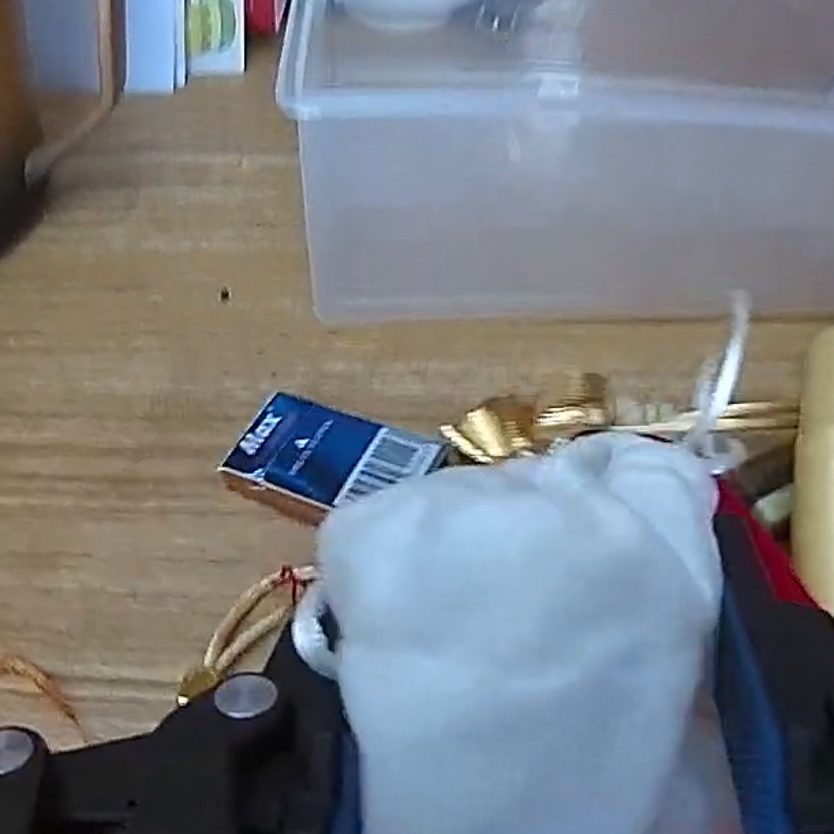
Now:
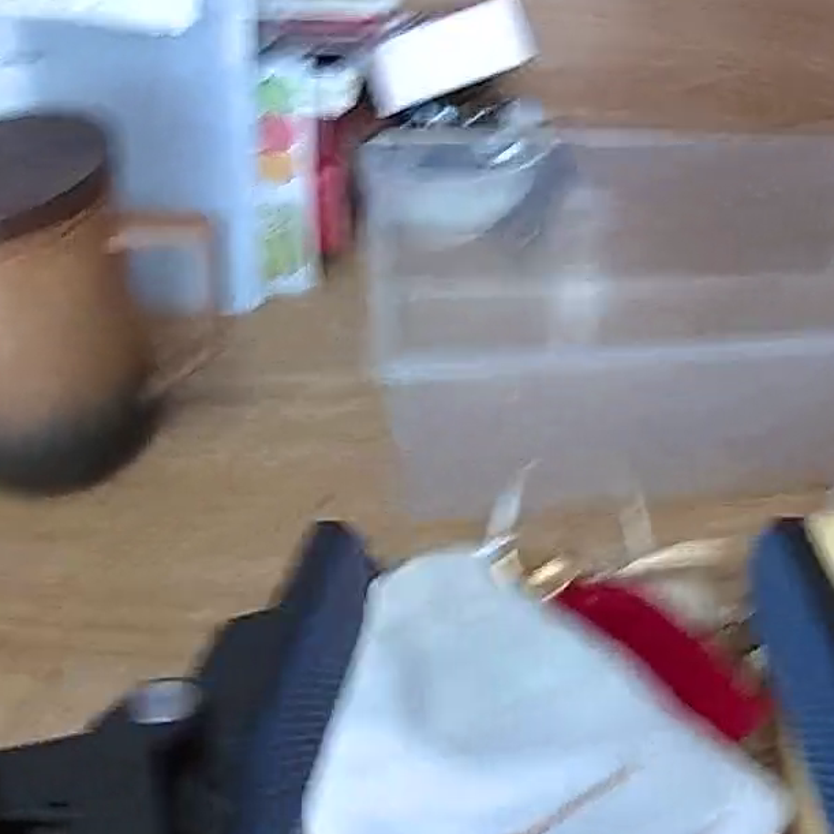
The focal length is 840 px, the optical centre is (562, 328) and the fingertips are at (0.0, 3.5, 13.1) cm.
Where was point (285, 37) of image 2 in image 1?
out of view
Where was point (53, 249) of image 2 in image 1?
out of view
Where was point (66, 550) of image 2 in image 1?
out of view
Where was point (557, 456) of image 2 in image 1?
[512, 246]
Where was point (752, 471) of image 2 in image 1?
[751, 291]
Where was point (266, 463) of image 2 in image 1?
[160, 252]
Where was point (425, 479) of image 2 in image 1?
[342, 266]
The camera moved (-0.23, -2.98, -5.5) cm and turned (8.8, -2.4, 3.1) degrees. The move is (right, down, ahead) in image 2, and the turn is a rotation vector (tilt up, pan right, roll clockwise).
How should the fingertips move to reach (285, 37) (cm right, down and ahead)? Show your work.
Match in image 1: out of view, so can't triangulate
Depth by eye ~ 31.9 cm
Right of the camera ~ -11.4 cm
Down from the camera ~ -12.0 cm
From the fingertips = (right, down, depth) - fingertips = (-11.4, -12.0, 31.9) - (0.0, 3.5, 13.1) = (-11.4, -15.5, 18.8) cm
Between the fingers? no
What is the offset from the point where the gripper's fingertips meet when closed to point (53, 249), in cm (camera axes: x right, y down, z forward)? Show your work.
Match in image 1: out of view, so can't triangulate
Depth by eye ~ 21.6 cm
Right of the camera ~ -15.1 cm
Down from the camera ~ -2.4 cm
From the fingertips = (right, down, depth) - fingertips = (-15.1, -2.4, 21.6) - (0.0, 3.5, 13.1) = (-15.1, -5.9, 8.5) cm
Between the fingers? no
